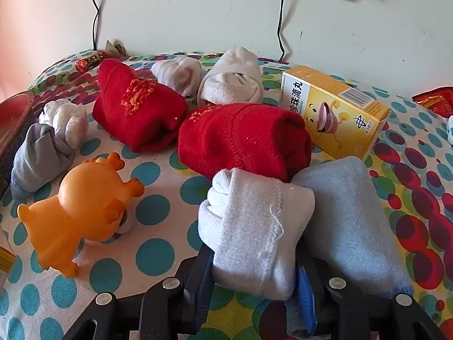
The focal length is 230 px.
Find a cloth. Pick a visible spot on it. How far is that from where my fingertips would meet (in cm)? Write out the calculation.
Where the fingertips would meet: pixel (255, 245), depth ≈ 12.9 cm
Cloth: pixel (254, 219), depth ≈ 9.0 cm
Forward = object depth - fingertip depth = 9.0 - 12.9 = -3.9 cm
Right of the fingertips ≈ -0.1 cm
Down from the fingertips ≈ -2.2 cm
Straight-line distance = sqrt(forward^2 + right^2 + down^2) = sqrt((-3.9)^2 + (-0.1)^2 + (-2.2)^2) = 4.5 cm
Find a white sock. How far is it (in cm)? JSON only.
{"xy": [235, 78], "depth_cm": 16.2}
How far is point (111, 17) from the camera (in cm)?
27.5
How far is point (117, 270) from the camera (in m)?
0.112
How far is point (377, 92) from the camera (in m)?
0.260
